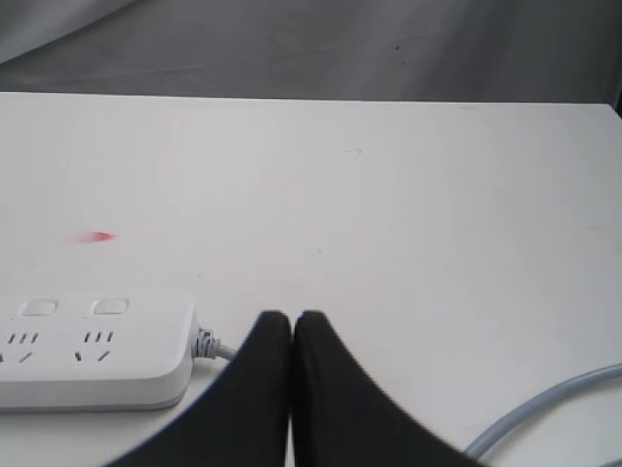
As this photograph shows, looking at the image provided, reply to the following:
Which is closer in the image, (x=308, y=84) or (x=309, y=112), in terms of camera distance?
(x=309, y=112)

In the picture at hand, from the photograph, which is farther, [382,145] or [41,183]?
[382,145]

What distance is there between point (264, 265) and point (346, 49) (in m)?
0.834

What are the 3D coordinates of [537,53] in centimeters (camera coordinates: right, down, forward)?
(43.2, -34.5, 114.6)

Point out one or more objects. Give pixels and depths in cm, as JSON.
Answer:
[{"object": "power strip", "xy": [48, 357], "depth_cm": 31.2}]

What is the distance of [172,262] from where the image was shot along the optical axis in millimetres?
432

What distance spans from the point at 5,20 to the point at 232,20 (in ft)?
1.513

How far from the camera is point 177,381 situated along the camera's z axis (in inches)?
12.61

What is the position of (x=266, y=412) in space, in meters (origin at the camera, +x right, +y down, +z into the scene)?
(-0.006, 0.023, 0.078)

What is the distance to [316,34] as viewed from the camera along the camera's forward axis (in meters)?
1.148

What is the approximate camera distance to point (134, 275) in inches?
16.45

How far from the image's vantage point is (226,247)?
44.6 cm

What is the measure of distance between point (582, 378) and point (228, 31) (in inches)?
39.07

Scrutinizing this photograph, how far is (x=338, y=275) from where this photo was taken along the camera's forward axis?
42.2 centimetres

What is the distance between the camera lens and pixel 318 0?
3.655ft

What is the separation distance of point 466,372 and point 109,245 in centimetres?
27.2

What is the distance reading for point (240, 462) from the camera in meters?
0.064
